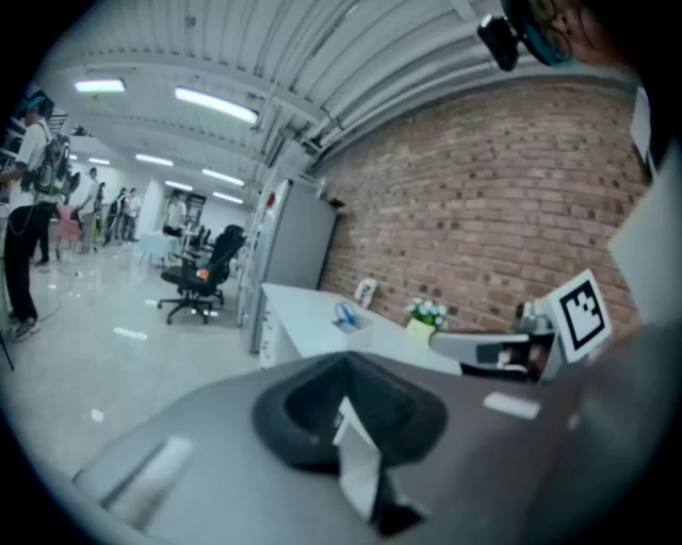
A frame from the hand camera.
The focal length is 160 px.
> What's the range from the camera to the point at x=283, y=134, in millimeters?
around 1887 mm
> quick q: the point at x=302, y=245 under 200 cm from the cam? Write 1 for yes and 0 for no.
1
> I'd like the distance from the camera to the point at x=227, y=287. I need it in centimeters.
around 267.6 cm
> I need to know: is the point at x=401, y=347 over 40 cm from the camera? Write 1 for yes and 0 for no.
1
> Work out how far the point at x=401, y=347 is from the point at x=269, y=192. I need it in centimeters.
around 185.2 cm
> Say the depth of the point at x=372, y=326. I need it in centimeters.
around 45.8 cm
